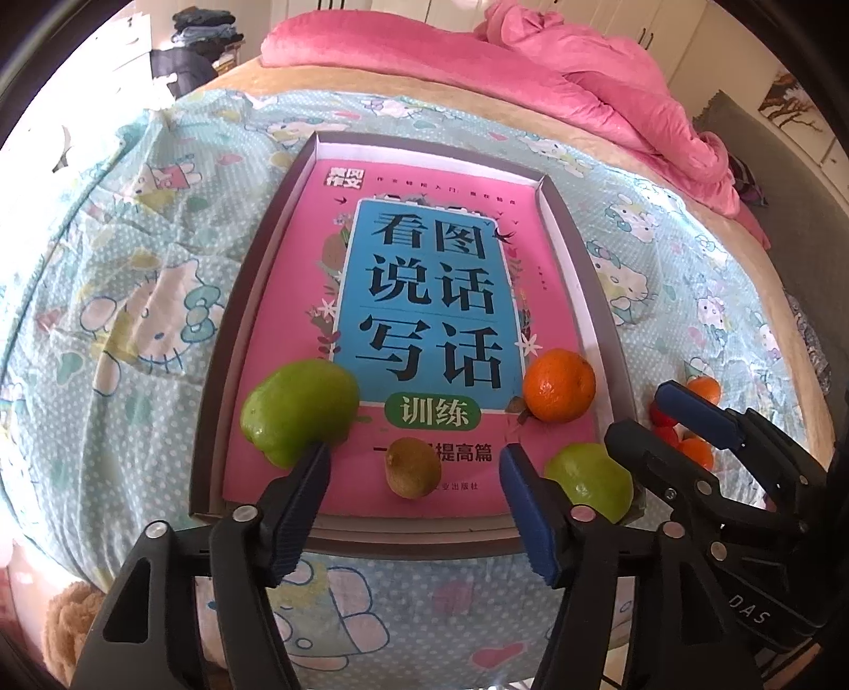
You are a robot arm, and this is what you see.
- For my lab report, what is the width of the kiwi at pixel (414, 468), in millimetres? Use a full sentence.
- The real-world width of the kiwi at pixel (414, 468) is close to 24 millimetres.
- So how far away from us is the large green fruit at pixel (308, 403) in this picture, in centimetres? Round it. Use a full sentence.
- From where the picture was taken, the large green fruit at pixel (308, 403) is about 12 centimetres away.
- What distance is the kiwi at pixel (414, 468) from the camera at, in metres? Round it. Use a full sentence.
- Along the camera's viewing axis, the kiwi at pixel (414, 468) is 0.13 metres out.
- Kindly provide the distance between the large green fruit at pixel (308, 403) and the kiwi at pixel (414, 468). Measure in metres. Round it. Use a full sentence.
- The 3D distance between the large green fruit at pixel (308, 403) and the kiwi at pixel (414, 468) comes to 0.05 metres.
